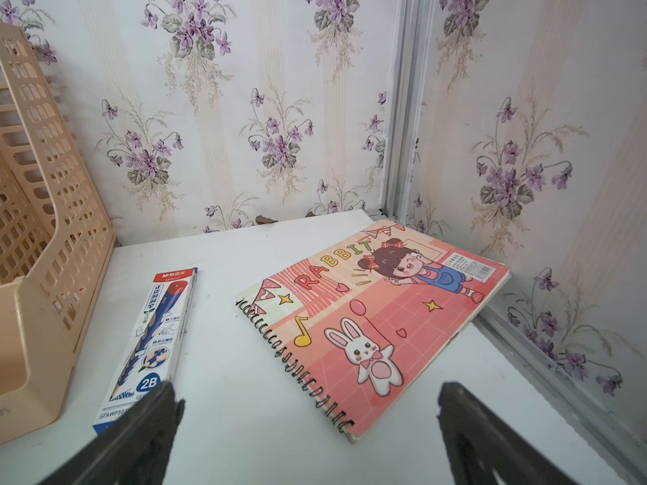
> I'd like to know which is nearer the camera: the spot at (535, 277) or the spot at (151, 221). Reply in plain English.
I'd say the spot at (535, 277).
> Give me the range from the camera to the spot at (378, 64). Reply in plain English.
0.460 m, roughly.
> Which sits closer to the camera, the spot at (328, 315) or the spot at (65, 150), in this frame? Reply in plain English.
The nearer one is the spot at (328, 315).
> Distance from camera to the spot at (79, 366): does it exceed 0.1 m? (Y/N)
Y
